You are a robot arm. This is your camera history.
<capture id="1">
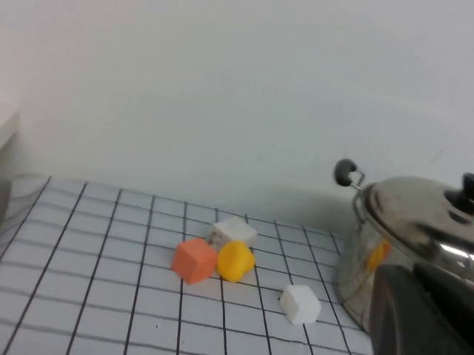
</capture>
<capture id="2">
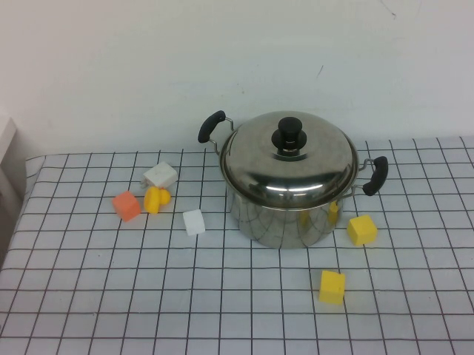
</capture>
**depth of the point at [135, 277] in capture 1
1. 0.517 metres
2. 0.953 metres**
1. 0.517 metres

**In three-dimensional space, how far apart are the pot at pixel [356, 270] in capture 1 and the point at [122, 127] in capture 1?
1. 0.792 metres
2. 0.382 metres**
2. 0.382 metres

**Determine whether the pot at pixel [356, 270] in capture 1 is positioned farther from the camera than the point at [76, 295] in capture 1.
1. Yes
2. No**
1. Yes

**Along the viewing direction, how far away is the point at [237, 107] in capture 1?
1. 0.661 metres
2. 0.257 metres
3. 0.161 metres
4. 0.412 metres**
1. 0.661 metres

